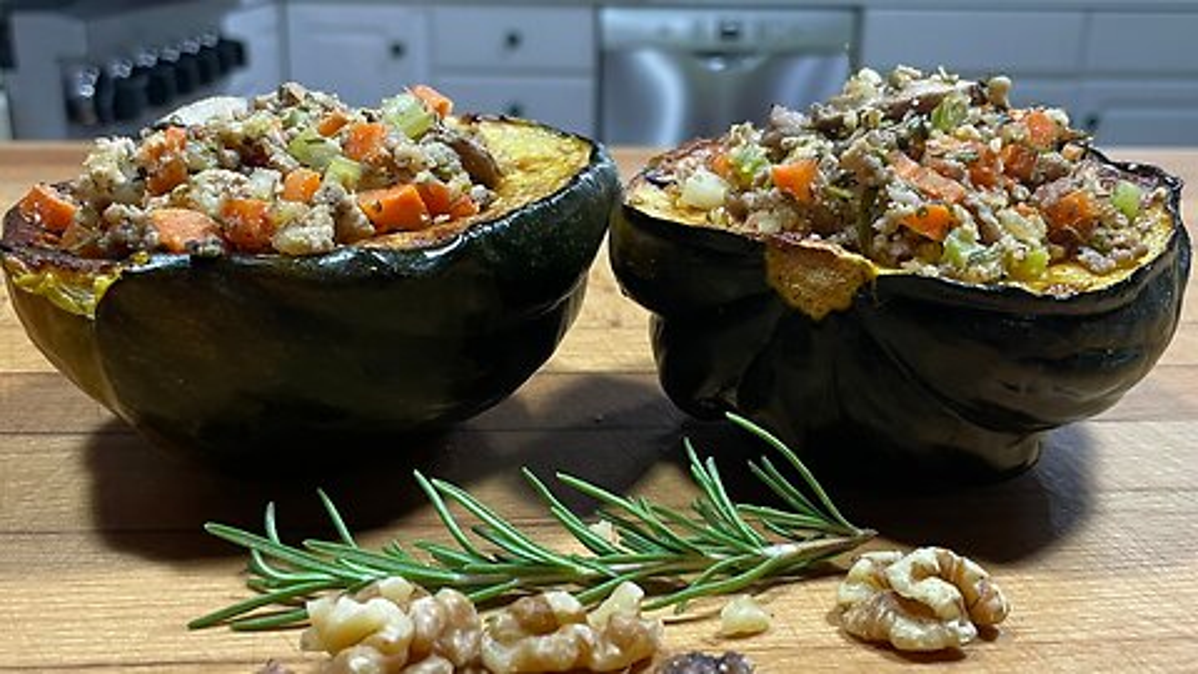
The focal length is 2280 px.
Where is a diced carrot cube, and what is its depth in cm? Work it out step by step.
Position in the image: (395, 208)
Edge pixels: (358, 203), (430, 215)
Size in the image = √((430 - 358)² + (215 - 203)²) = 73 px
Actual size ≈ 1.5 cm
Distance = focal length · actual size / size in the image = 2280 · 1.5 / 73 = 46.8 cm
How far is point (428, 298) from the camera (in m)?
0.45
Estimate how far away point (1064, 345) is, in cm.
44.5
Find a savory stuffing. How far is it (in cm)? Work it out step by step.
Position in the image: (922, 183)
Edge pixels: (662, 158), (1161, 203)
Size in the image = √((1161 - 662)² + (203 - 158)²) = 501 px
Actual size ≈ 10.3 cm
Distance = focal length · actual size / size in the image = 2280 · 10.3 / 501 = 46.9 cm
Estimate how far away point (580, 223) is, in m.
0.48
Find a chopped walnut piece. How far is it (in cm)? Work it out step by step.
Position in the image: (919, 600)
Edge pixels: (837, 597), (1009, 605)
Size in the image = √((1009 - 837)² + (605 - 597)²) = 172 px
Actual size ≈ 3.2 cm
Distance = focal length · actual size / size in the image = 2280 · 3.2 / 172 = 42.4 cm
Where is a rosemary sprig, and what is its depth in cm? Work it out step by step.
Position in the image: (535, 565)
Edge pixels: (190, 625), (864, 530)
Size in the image = √((864 - 190)² + (625 - 530)²) = 681 px
Actual size ≈ 13.0 cm
Distance = focal length · actual size / size in the image = 2280 · 13.0 / 681 = 43.5 cm
